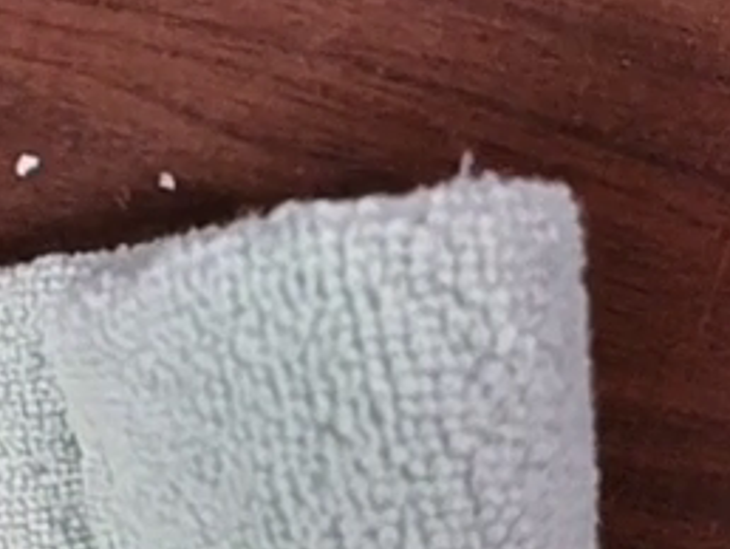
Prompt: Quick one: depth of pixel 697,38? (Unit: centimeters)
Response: 11.4

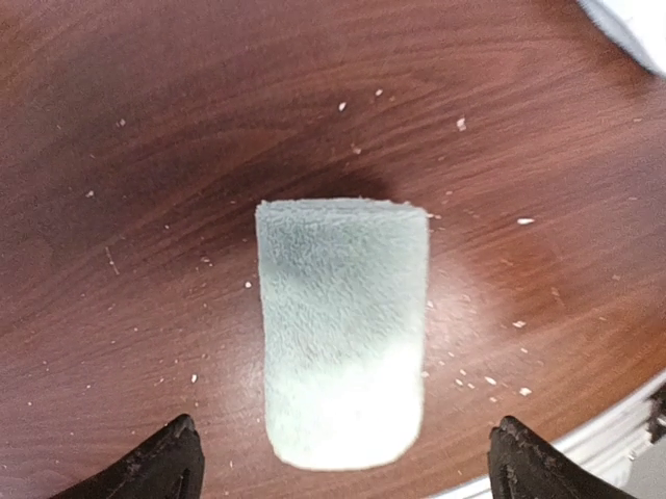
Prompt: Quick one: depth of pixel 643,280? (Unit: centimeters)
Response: 20.0

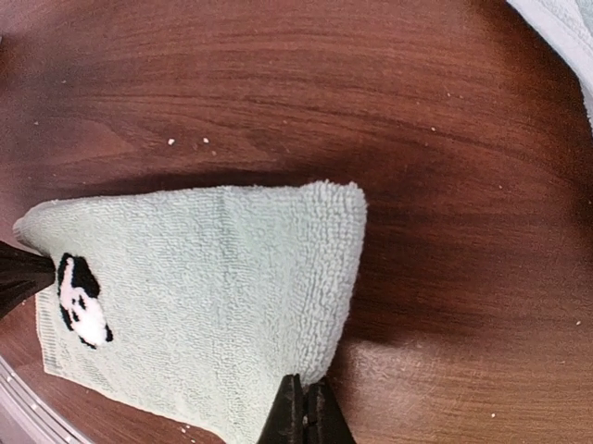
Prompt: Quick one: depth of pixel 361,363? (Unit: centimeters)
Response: 12.9

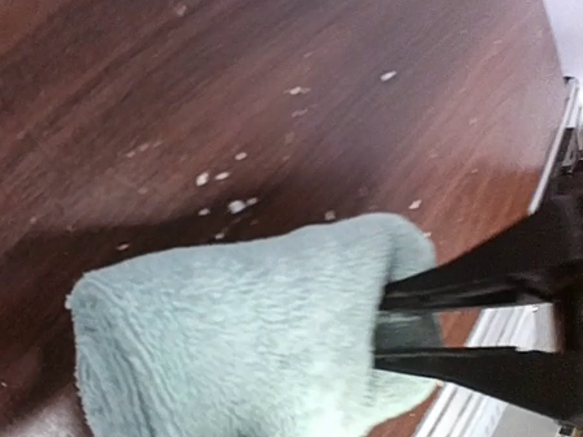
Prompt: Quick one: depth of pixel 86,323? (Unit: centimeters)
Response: 8.9

